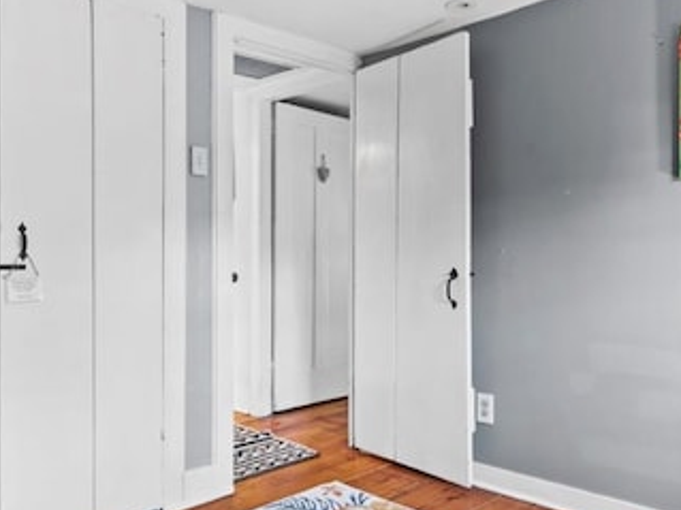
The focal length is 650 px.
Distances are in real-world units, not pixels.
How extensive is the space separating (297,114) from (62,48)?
7.41 ft

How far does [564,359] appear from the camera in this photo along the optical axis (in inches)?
106

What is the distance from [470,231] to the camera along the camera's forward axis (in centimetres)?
299

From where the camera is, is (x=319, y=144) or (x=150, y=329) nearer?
(x=150, y=329)

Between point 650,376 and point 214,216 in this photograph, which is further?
point 214,216

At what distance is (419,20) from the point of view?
3069mm

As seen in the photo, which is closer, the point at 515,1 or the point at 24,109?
the point at 24,109

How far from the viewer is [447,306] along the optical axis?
9.78 feet

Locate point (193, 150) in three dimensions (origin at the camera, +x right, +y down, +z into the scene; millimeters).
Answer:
(-637, -450, 2841)

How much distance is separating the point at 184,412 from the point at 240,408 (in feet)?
5.75

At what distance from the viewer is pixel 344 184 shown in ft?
16.1

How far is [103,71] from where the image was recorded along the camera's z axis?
8.41 feet

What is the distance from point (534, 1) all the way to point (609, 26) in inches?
14.9

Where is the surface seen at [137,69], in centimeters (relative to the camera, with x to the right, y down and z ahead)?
(-82, -75, 266)

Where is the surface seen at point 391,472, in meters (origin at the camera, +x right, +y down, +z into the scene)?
(0.25, 1.07, 3.17)

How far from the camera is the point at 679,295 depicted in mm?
2355

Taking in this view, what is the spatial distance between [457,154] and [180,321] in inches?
55.9

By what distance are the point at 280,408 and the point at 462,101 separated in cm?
252

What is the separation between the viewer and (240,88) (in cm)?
447

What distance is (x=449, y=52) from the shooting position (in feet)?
9.70

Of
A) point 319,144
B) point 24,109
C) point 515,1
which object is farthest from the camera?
point 319,144

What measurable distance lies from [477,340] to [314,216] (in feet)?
6.49

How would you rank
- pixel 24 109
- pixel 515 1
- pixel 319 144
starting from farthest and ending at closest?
1. pixel 319 144
2. pixel 515 1
3. pixel 24 109
